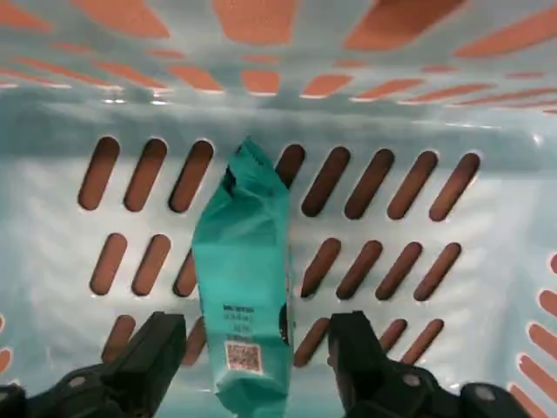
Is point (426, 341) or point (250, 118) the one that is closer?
point (250, 118)

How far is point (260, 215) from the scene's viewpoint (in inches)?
4.92

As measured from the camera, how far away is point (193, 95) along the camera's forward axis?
15.0cm

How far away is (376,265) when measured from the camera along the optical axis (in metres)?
0.181

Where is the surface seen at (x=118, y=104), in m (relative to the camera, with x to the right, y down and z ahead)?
(-0.073, -0.049, 0.151)

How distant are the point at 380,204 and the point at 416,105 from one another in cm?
5.0

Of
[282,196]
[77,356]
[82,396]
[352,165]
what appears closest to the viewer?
[82,396]

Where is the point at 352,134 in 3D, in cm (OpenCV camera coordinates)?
(3.4, -3.7, 16.0)

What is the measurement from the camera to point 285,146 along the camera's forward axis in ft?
0.527

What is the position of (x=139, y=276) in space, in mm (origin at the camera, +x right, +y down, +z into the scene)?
(-75, 34, 177)

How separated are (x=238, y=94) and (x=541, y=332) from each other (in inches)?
7.37

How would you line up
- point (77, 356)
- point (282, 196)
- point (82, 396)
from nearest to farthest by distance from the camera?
point (82, 396) → point (282, 196) → point (77, 356)

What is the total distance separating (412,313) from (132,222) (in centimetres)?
16.0

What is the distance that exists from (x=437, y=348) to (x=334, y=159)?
5.15 inches

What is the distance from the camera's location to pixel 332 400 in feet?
0.665

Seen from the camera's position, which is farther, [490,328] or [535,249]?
[490,328]

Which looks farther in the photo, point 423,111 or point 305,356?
point 305,356

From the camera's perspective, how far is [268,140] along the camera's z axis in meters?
0.159

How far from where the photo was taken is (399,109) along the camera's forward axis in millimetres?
157

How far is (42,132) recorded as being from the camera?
0.502 ft

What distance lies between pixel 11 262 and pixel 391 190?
19.0cm

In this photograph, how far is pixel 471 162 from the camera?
0.546 ft

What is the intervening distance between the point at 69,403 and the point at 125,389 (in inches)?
0.55
